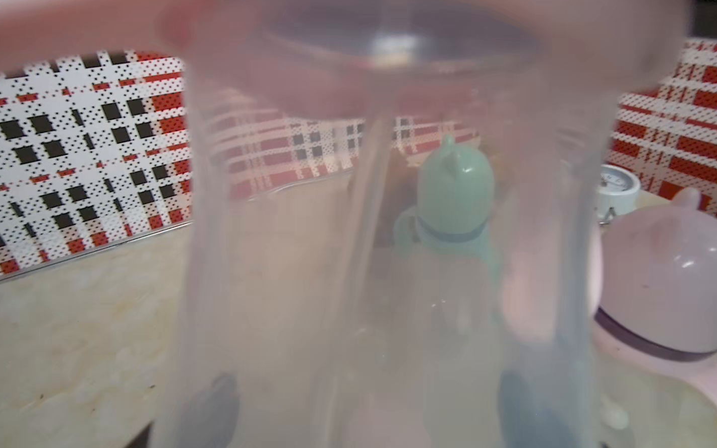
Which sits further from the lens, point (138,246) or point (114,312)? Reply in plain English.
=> Point (138,246).
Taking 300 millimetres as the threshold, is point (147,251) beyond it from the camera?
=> Yes.
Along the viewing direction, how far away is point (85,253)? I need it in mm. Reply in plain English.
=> It's 544 millimetres away.
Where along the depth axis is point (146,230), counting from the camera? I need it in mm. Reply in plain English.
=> 577 millimetres.
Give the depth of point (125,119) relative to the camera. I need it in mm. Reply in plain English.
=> Its depth is about 487 millimetres.
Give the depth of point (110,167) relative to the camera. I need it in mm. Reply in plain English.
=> Somewhere near 509 millimetres.
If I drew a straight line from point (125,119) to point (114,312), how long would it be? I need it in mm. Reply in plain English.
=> Around 258 millimetres, point to point.
